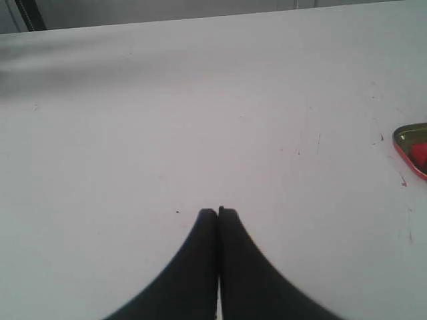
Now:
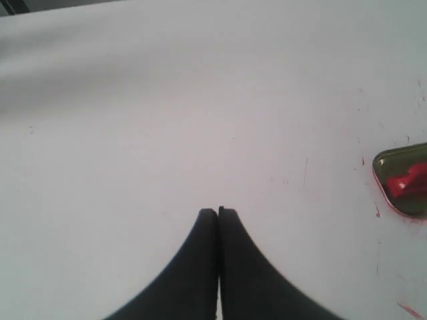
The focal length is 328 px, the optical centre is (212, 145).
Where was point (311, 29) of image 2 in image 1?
[318, 44]
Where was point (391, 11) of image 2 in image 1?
[395, 33]
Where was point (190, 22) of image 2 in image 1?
[200, 38]
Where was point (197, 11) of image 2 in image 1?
[208, 32]
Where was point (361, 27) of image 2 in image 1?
[368, 42]
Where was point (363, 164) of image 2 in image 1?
[382, 139]
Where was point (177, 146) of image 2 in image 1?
[177, 122]
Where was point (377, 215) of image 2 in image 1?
[404, 184]
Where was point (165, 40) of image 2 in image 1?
[175, 48]
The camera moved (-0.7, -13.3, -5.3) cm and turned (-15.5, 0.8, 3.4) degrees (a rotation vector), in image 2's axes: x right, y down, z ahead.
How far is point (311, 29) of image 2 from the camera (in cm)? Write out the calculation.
In image 1: (318, 44)
Lens distortion: small
Corrected for the turn = (318, 44) rotated by (15.5, -0.8, -3.4) degrees = (317, -71)
Shift in y = -71 - 29 = -100 px
Pixels from centre = -71 - 145 = -216 px
Depth = (focal length * move down - pixels from centre * move ahead) / shift = (328 * (-13.3) - (-216) * (-5.3)) / (-100) = (-4362.4 - 1144.8) / (-100) = -5507.2 / (-100) = 55.1 cm
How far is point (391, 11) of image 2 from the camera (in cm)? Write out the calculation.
In image 1: (395, 33)
Lens distortion: small
Corrected for the turn = (395, 33) rotated by (15.5, -0.8, -3.4) degrees = (405, -91)
Shift in y = -91 - 11 = -102 px
Pixels from centre = -91 - 145 = -236 px
Depth = (focal length * move down - pixels from centre * move ahead) / shift = (328 * (-13.3) - (-236) * (-5.3)) / (-102) = (-4362.4 - 1250.8) / (-102) = -5613.2 / (-102) = 55.0 cm
